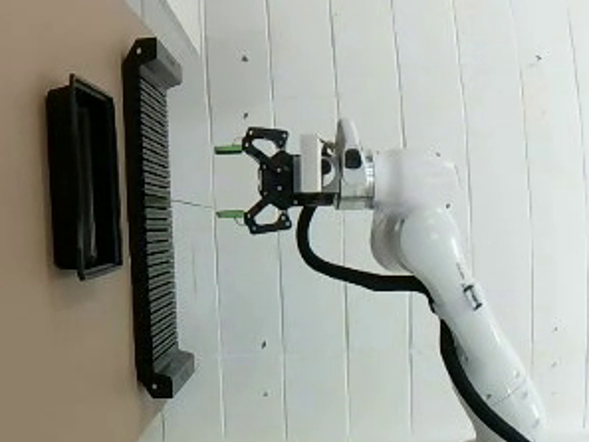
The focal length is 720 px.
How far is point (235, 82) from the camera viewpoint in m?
2.113

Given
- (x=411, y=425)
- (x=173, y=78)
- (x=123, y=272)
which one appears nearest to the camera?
(x=123, y=272)

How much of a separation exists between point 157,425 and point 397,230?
1379mm

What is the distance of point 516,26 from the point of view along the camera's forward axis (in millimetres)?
2091

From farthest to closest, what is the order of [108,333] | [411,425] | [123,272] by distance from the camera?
[411,425] > [123,272] > [108,333]

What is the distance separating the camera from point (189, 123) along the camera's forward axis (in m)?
2.112

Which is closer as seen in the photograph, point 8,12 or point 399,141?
point 8,12

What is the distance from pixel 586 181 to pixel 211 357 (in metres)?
1.253

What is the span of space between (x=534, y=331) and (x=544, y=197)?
1.310ft

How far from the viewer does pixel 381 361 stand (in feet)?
6.765

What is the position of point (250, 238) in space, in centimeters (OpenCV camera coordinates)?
(-12.6, 5.1, 208.6)

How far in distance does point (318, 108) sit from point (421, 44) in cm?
36.9

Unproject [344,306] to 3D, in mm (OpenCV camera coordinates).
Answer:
(146, 244, 2071)

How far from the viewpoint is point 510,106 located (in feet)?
6.826

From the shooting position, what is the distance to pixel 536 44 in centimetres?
208.7

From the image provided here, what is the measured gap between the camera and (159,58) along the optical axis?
93.8 cm

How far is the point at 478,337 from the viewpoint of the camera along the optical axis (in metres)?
0.939

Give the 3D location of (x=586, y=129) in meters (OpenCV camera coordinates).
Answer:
(0.890, -0.296, 2.070)

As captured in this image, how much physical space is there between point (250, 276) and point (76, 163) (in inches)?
58.84

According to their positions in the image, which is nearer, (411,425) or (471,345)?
(471,345)

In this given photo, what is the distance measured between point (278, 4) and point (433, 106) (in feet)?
1.795

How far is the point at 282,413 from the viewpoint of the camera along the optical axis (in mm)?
2073
